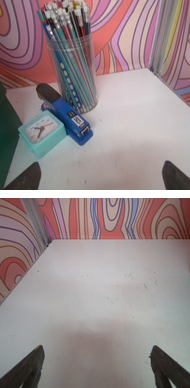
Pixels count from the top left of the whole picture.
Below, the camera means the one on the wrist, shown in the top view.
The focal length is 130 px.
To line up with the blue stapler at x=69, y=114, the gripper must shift left.
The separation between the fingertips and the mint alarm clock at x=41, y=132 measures 0.159 m.
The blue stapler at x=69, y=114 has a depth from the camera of 0.225 m.
